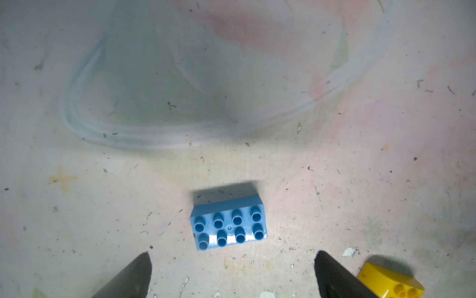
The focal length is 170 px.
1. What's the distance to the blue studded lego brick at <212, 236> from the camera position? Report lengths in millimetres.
Roughly 148 mm from the viewpoint.
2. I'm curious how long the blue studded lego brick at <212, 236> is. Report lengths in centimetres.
6.2 cm end to end.
